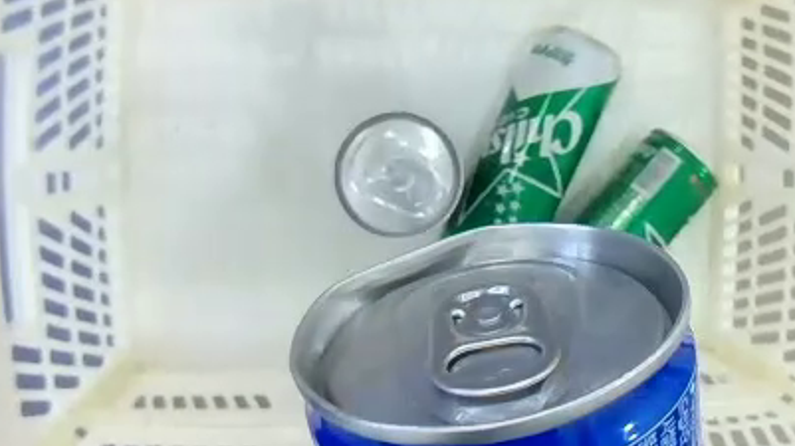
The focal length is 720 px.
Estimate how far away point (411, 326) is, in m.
0.104
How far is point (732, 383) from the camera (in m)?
0.388
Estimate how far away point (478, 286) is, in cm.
11.0
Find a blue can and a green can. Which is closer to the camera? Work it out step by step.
Blue can: pixel (496, 379), depth ≈ 8.9 cm
Green can: pixel (665, 181), depth ≈ 38.7 cm
Depths: 8.9 < 38.7
Closer: blue can
